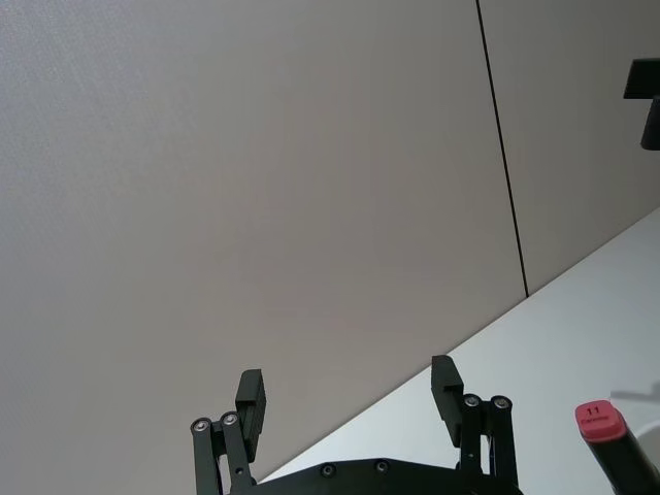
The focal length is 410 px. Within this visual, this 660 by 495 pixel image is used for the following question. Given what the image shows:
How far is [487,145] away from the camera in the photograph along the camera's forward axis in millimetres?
432

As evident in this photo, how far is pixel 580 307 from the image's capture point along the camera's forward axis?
1.460 ft

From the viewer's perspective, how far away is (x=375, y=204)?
14.86 inches

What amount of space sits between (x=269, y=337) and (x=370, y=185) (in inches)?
6.38

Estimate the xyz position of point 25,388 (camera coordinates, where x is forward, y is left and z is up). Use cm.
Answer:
(26.5, 20.2, -9.7)

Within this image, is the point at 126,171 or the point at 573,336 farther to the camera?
the point at 573,336

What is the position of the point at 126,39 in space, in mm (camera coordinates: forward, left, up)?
(270, 138, 135)

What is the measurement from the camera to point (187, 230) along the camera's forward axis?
303 millimetres

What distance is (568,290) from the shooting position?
481 mm

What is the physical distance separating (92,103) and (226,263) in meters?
0.143

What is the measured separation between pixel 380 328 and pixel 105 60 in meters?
0.312

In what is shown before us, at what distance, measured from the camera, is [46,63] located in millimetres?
252

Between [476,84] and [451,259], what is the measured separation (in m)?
0.182

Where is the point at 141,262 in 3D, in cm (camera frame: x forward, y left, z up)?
(29.1, 13.7, -1.5)

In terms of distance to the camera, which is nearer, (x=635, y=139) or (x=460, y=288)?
(x=460, y=288)

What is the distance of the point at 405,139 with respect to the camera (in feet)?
1.258

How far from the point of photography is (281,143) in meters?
0.329

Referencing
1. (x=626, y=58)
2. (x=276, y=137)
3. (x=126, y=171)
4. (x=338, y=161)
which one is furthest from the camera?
(x=626, y=58)

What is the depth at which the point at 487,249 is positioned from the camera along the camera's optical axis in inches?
17.77

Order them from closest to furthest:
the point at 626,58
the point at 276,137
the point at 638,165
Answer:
1. the point at 276,137
2. the point at 626,58
3. the point at 638,165

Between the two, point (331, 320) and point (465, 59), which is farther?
point (465, 59)

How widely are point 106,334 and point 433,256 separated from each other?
0.299 metres
